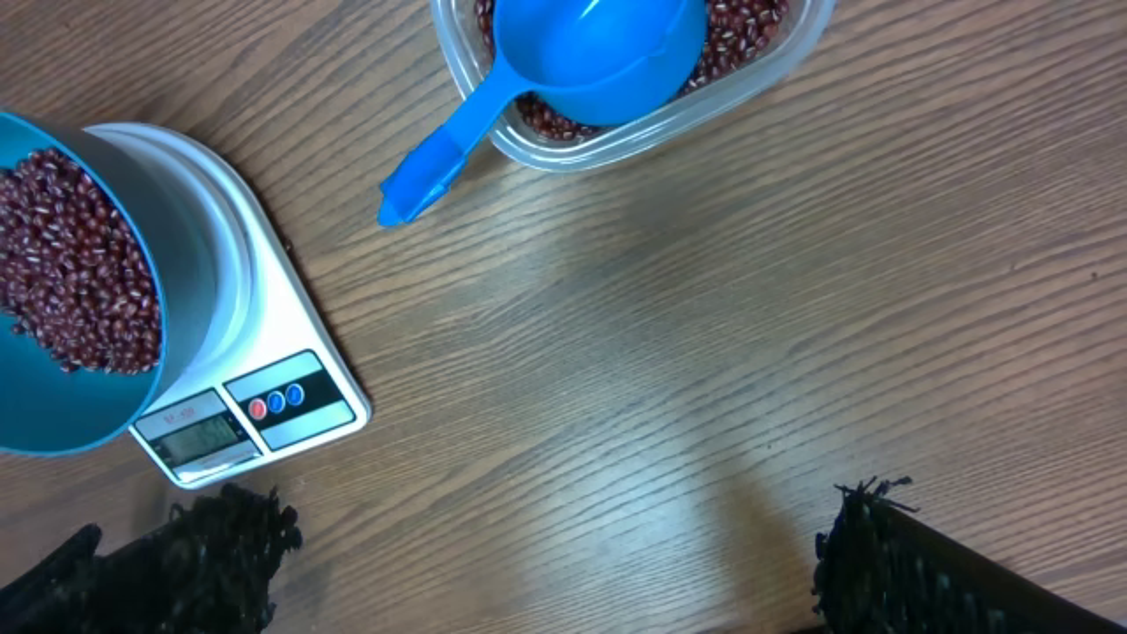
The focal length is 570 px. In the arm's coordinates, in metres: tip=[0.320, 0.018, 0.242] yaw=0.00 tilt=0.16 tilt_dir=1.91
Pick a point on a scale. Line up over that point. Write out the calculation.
Scale: at (265, 398)
Going straight down, the gripper lands at: (584, 257)
Offset right in the image ≈ -0.198 m
Offset up in the image ≈ -0.089 m
Image right, in the arm's axes = (cos(yaw), sin(yaw)) = (cos(0.00), sin(0.00)) = (1.000, 0.000)
Image up, in the arm's axes = (-sin(yaw), cos(yaw)) = (0.000, 1.000)
Move = offset right · image right + offset up · image up = -0.198 · (1.000, 0.000) + (-0.089) · (0.000, 1.000) = (-0.198, -0.089) m
Target = tip + move = (0.320, 0.018) + (-0.198, -0.089) = (0.122, -0.071) m
Distance to move = √((-0.198)² + (-0.089)²) = 0.217 m
Lined up before moving (within 0.02 m)? 0.217 ≥ 0.02, so no
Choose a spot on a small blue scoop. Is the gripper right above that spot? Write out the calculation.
Small blue scoop: at (601, 53)
Going straight down, the gripper lands at: (584, 257)
Offset right in the image ≈ 0.007 m
Offset up in the image ≈ 0.099 m
Image right, in the arm's axes = (cos(yaw), sin(yaw)) = (cos(0.00), sin(0.00)) = (1.000, 0.000)
Image up, in the arm's axes = (-sin(yaw), cos(yaw)) = (0.000, 1.000)
Move = offset right · image right + offset up · image up = 0.007 · (1.000, 0.000) + 0.099 · (0.000, 1.000) = (0.007, 0.099) m
Target = tip + move = (0.320, 0.018) + (0.007, 0.099) = (0.327, 0.117) m
Distance to move = √(0.007² + 0.099²) = 0.099 m
Lined up (within 0.02 m)? 0.099 ≥ 0.02, so no
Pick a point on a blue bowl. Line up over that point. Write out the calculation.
Blue bowl: at (64, 411)
Going straight down, the gripper lands at: (584, 257)
Offset right in the image ≈ -0.275 m
Offset up in the image ≈ -0.073 m
Image right, in the arm's axes = (cos(yaw), sin(yaw)) = (cos(0.00), sin(0.00)) = (1.000, 0.000)
Image up, in the arm's axes = (-sin(yaw), cos(yaw)) = (0.000, 1.000)
Move = offset right · image right + offset up · image up = -0.275 · (1.000, 0.000) + (-0.073) · (0.000, 1.000) = (-0.275, -0.073) m
Target = tip + move = (0.320, 0.018) + (-0.275, -0.073) = (0.045, -0.055) m
Distance to move = √((-0.275)² + (-0.073)²) = 0.285 m
Lined up before moving (within 0.02 m)? 0.285 ≥ 0.02, so no
